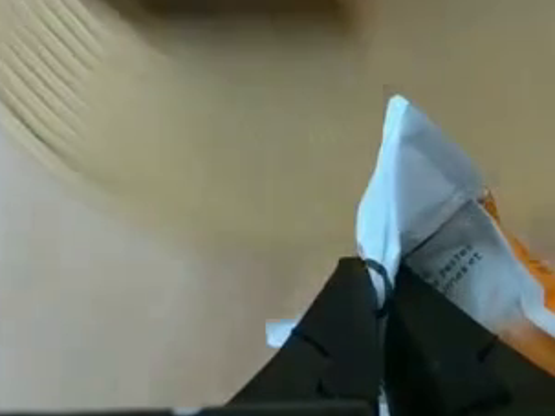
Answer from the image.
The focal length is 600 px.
Along the camera's depth axis, how much farther is the tray @ (x=544, y=15) than the point at (x=336, y=341) in m? A rough figure will do.
=> Around 0.10m deeper.
Along the camera's depth axis, how much farther is the point at (x=90, y=85) than the point at (x=391, y=156) in m? A rough figure will do.
=> Around 0.12m deeper.
Along the camera's depth axis, how much farther is the point at (x=206, y=328) than the white-and-orange sachet @ (x=471, y=262) in m? A rough figure will do.
=> Around 0.11m deeper.
What distance separates the tray @ (x=544, y=15) from the white-and-orange sachet @ (x=471, y=262) in m? A rough figure will do.
=> Close to 0.12m.
depth from camera for the point at (x=35, y=72)
[m] A rough figure will do.
=> It's about 0.22m away.
What is the distance between the point at (x=90, y=85) and the point at (x=6, y=6), measured point to point in m? A rough figure will do.
=> Estimated: 0.05m.
How far away does the point at (x=74, y=235) sit from the point where this was shot in m? A rough figure will do.
=> The depth is 0.22m.
Give me the depth of the point at (x=6, y=6). [m] A rough figure will do.
=> 0.22m from the camera.
